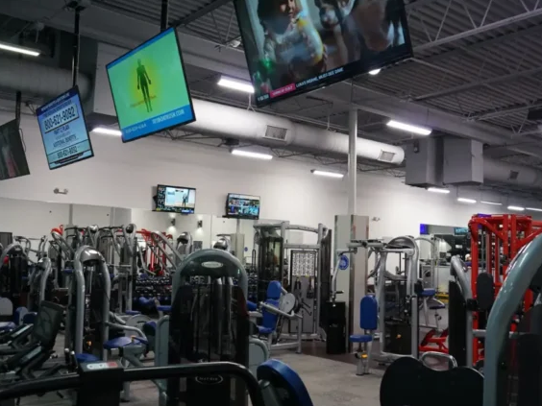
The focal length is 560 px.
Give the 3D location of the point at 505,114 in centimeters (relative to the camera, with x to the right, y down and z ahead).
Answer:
(531, -200, 1311)

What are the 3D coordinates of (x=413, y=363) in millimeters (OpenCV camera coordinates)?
(618, 697, 2451)

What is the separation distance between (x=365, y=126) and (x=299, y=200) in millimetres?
4400

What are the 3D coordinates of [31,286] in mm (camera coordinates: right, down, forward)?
(-4369, 1522, 9874)

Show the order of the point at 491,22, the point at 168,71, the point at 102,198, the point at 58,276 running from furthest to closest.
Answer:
the point at 102,198
the point at 58,276
the point at 491,22
the point at 168,71

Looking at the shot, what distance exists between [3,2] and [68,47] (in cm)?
331

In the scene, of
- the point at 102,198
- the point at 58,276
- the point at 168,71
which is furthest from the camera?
the point at 102,198

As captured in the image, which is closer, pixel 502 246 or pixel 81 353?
pixel 81 353

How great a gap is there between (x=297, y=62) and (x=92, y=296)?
11.7 feet

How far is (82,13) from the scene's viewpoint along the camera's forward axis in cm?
760

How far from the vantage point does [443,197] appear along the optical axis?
23.0 meters

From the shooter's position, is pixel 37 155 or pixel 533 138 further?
pixel 533 138

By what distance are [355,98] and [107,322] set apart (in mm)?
7400

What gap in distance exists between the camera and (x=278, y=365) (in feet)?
5.49

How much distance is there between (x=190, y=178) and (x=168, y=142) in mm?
1159

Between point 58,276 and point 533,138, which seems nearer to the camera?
point 58,276

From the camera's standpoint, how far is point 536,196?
26.8 m

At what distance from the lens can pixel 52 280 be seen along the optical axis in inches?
423

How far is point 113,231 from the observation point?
449 inches

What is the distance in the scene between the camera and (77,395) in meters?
1.30

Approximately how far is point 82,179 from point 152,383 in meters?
7.90

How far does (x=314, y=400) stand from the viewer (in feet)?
20.9

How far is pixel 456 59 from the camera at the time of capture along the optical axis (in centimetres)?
980
